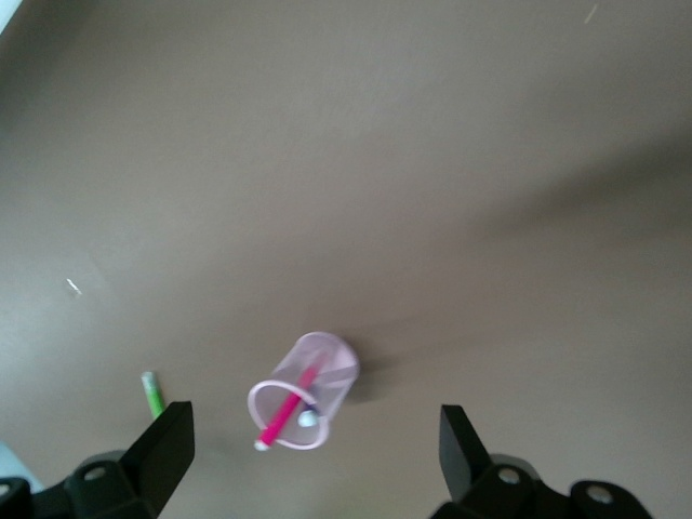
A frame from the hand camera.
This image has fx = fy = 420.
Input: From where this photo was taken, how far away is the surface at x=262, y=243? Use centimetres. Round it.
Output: 47 cm.
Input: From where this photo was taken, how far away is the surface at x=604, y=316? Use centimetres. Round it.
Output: 36 cm.
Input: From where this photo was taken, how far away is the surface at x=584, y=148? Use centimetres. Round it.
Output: 31 cm.
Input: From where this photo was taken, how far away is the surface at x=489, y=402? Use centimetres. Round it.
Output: 44 cm.
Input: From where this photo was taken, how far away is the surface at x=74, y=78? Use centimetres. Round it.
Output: 47 cm.
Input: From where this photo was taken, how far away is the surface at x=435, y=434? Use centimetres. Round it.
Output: 49 cm.
